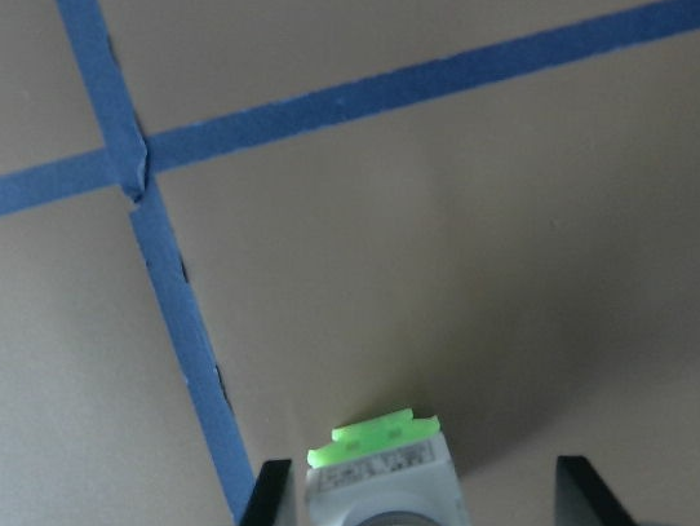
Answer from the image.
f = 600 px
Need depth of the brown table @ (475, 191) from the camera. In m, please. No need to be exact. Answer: 0.16m
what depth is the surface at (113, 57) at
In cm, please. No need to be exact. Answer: 16cm
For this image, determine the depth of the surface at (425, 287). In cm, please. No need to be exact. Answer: 17cm
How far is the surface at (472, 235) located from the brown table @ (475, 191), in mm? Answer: 12mm
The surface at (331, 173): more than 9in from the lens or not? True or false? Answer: False
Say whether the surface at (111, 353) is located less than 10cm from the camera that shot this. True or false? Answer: False
